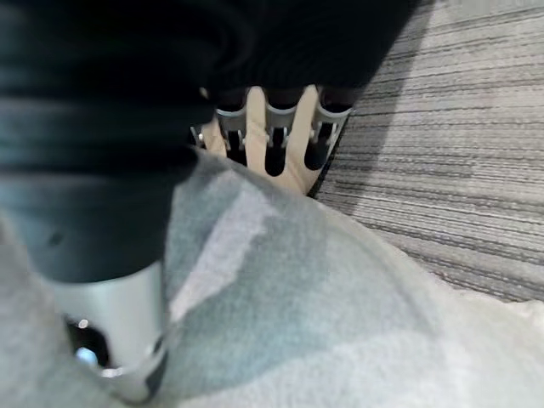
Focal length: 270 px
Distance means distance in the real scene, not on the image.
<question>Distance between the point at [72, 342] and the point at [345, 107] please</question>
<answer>The point at [72, 342] and the point at [345, 107] are 12.8cm apart.</answer>
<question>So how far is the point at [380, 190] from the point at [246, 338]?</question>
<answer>A straight line from the point at [380, 190] to the point at [246, 338] would be 36.7cm long.</answer>
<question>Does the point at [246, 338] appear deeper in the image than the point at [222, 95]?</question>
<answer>no</answer>
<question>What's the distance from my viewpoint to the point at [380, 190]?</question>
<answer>Measured from the camera, the point at [380, 190] is 38.4cm away.</answer>
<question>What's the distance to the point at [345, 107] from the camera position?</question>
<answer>From the viewpoint of this photo, the point at [345, 107] is 12.2cm away.</answer>
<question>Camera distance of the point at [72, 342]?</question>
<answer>Looking through the camera, the point at [72, 342] is about 5.8cm away.</answer>
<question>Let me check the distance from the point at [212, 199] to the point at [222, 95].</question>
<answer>The point at [222, 95] lies at a distance from the point at [212, 199] of about 6.0cm.</answer>
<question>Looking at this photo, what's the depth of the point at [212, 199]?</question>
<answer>The distance from the camera to the point at [212, 199] comes out to 8.8cm.</answer>
